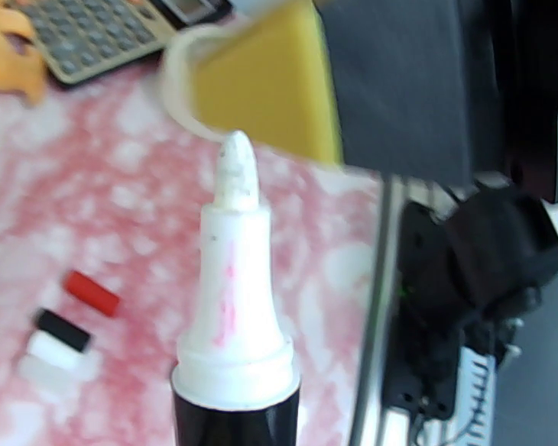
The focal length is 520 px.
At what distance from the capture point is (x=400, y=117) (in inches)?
4.22

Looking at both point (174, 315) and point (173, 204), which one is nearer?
point (174, 315)

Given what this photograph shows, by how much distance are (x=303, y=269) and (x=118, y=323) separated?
150 millimetres

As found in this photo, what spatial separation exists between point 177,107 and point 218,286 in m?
0.384

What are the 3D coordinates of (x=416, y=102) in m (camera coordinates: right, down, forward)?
(0.030, -0.026, 0.106)

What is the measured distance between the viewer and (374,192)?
473 mm

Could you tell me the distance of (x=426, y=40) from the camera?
0.330ft

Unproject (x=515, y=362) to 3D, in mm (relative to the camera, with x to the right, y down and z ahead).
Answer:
(227, 130, 439)

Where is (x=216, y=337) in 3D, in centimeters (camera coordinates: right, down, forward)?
(-0.6, 1.2, 5.4)

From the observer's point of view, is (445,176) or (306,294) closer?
(445,176)

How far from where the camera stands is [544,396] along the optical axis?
43.3 cm

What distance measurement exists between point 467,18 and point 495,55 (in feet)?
0.042

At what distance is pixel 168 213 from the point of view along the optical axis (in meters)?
0.381

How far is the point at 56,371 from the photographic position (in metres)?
0.293

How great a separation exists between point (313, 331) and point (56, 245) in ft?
0.644

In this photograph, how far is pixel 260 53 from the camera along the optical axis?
106mm

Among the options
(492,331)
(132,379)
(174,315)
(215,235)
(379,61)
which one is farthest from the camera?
(492,331)

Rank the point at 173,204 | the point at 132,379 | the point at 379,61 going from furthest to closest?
the point at 173,204, the point at 132,379, the point at 379,61

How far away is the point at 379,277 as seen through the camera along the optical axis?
0.427 m

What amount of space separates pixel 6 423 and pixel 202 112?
0.830 feet

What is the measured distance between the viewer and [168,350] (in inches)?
13.02
